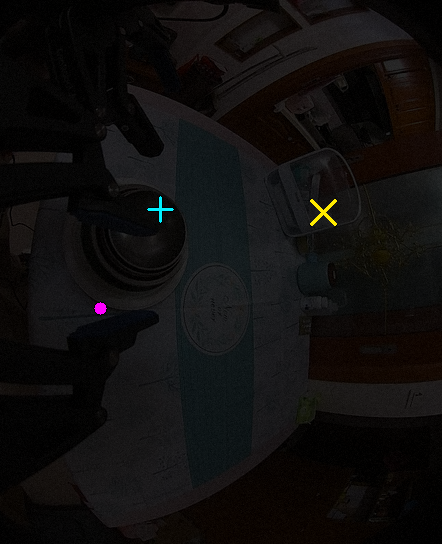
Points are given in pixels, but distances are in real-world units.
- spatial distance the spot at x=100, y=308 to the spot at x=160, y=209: 17.8 centimeters
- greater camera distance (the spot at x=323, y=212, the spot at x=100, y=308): the spot at x=323, y=212
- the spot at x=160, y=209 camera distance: 27.6 centimeters
